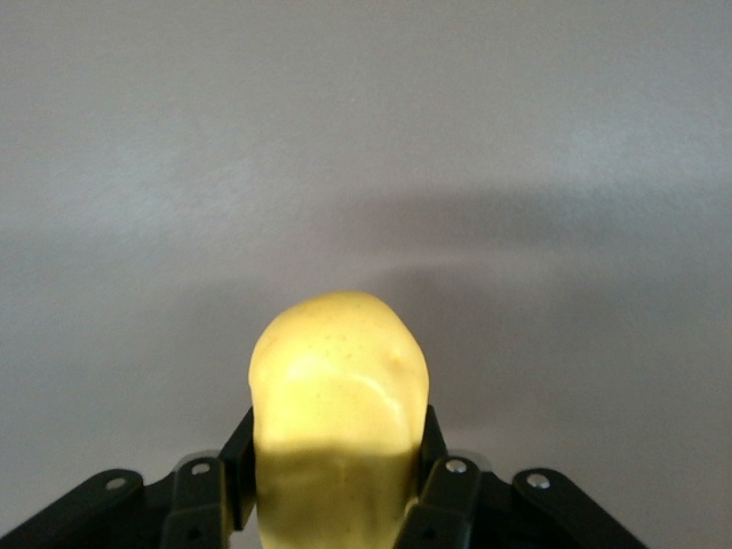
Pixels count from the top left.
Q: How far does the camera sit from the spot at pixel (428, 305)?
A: 24.3 centimeters
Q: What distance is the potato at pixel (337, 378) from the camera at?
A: 12.8 centimeters
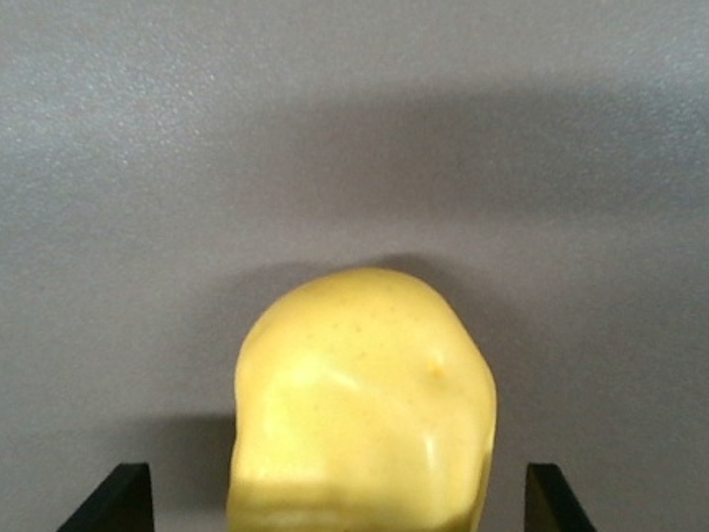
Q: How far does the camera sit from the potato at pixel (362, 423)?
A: 12.3 centimeters
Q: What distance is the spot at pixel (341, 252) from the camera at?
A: 15.8 centimeters
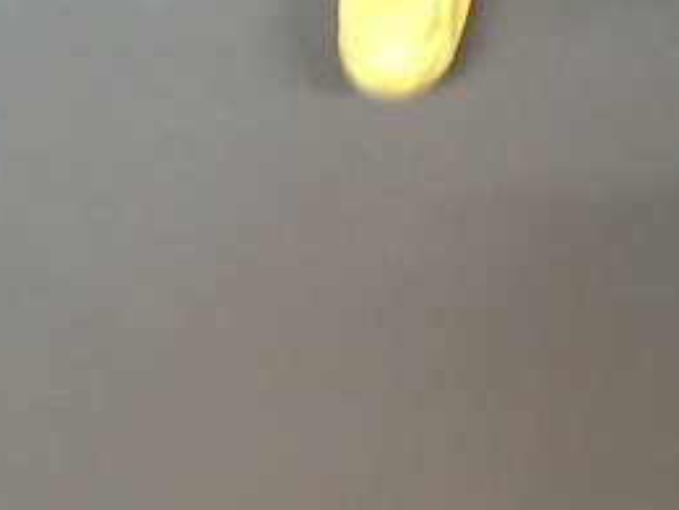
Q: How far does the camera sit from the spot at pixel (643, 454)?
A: 54.7 centimeters
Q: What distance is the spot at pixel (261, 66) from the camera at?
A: 49.8 centimeters
